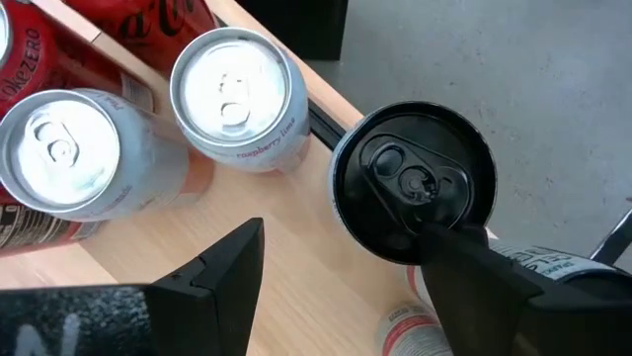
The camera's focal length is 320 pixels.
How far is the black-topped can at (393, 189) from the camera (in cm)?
11.3
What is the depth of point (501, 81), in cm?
113.8
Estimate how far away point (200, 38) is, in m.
0.137
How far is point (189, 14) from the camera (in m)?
0.191
